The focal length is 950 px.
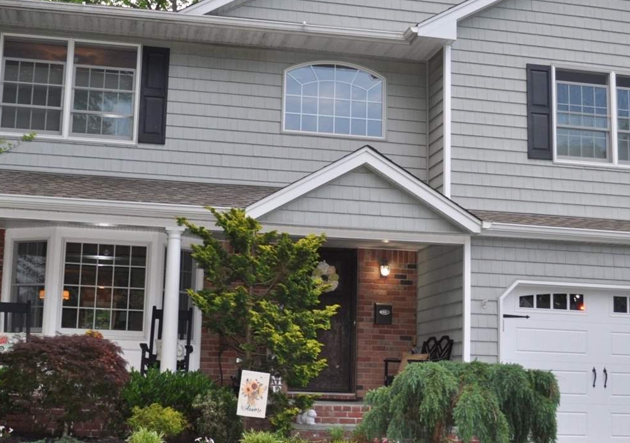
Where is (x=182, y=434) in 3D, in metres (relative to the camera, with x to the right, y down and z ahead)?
(-1.40, 2.24, 9.95)

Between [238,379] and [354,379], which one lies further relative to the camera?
[354,379]

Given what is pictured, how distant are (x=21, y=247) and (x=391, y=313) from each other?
527cm

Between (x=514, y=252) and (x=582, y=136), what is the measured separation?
2.37m

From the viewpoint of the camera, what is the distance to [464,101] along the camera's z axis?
13.2 meters

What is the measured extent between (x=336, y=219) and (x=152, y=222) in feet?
7.26

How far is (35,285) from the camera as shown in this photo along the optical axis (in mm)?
12253

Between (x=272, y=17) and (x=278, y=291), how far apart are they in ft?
17.2

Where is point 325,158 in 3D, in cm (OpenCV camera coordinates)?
(14, -89, 1346)

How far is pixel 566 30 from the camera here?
13.7 metres

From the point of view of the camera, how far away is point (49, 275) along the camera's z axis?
12042 mm

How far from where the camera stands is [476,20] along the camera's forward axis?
13.4 metres

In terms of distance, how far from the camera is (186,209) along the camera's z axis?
11122 mm

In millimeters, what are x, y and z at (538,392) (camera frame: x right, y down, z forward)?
(2006, 1537, 8683)

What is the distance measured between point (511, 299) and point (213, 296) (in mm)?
4334

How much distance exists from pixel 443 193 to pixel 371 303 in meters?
2.12

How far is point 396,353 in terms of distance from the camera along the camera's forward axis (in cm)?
1378

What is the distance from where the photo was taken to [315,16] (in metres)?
14.1

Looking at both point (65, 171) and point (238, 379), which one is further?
point (65, 171)

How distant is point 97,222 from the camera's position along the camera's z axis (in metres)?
11.2
